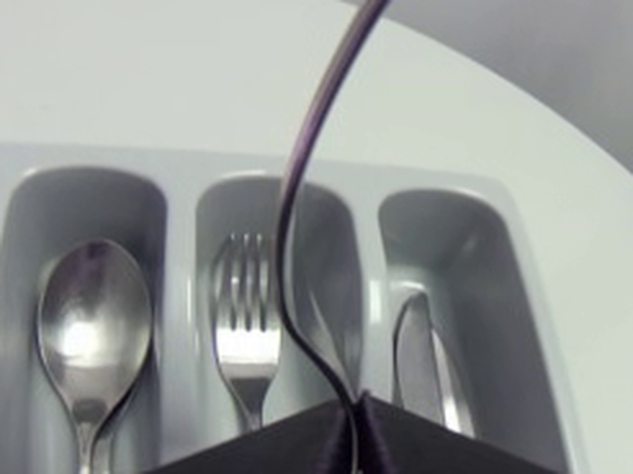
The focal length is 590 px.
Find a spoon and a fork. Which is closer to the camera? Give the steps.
Spoon: at (96, 300), depth ≈ 19.3 cm
Fork: at (245, 300), depth ≈ 21.4 cm
Comparison: 19.3 < 21.4
Closer to the camera: spoon
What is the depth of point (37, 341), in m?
0.188
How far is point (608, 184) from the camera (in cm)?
36.6
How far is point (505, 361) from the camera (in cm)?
22.1
